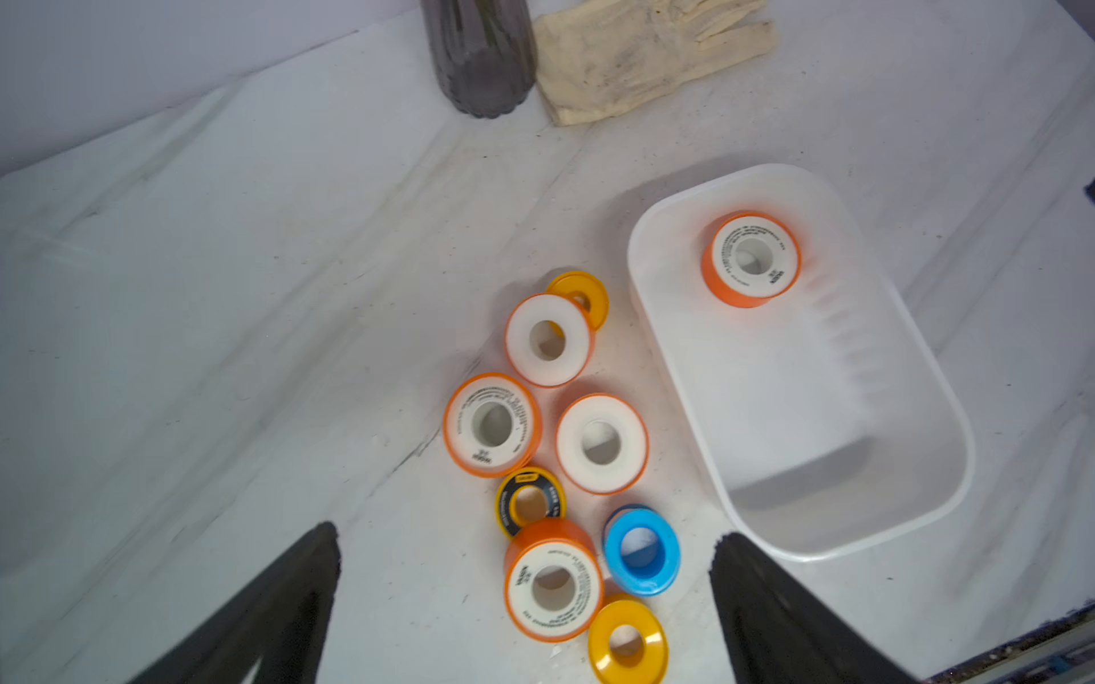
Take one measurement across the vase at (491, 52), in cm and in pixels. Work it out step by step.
Actual size: about 9.7 cm
Opposite edges: (433, 64), (535, 44)
Size in pixels = sqrt((535 - 433)^2 + (64 - 44)^2) = 104 px
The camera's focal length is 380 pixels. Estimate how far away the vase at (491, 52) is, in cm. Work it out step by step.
Depth = focal length * actual size / size in pixels = 380 * 9.7 / 104 = 35.4 cm
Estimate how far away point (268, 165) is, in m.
0.406
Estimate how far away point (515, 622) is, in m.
0.264
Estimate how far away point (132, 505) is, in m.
0.337
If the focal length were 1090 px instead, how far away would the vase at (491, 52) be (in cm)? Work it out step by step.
Depth = focal length * actual size / size in pixels = 1090 * 9.7 / 104 = 101.7 cm
